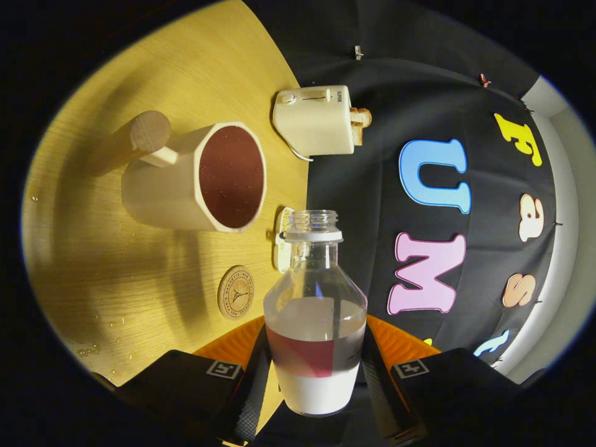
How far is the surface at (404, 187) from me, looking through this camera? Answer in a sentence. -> The surface at (404, 187) appears at a camera distance of 0.648 meters.
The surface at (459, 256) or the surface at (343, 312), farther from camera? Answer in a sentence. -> In this photo, of the surface at (459, 256) and the surface at (343, 312), the more distant one is the surface at (459, 256).
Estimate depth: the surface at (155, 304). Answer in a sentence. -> As far as I can tell, the surface at (155, 304) is 0.127 meters from the camera.
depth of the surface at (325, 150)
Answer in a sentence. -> Measured from the camera, the surface at (325, 150) is 0.483 meters away.
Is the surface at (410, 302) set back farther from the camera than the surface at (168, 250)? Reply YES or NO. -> YES
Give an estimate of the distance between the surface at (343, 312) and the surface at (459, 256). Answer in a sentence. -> Taking depth into account, the surface at (343, 312) and the surface at (459, 256) are 0.769 meters apart.
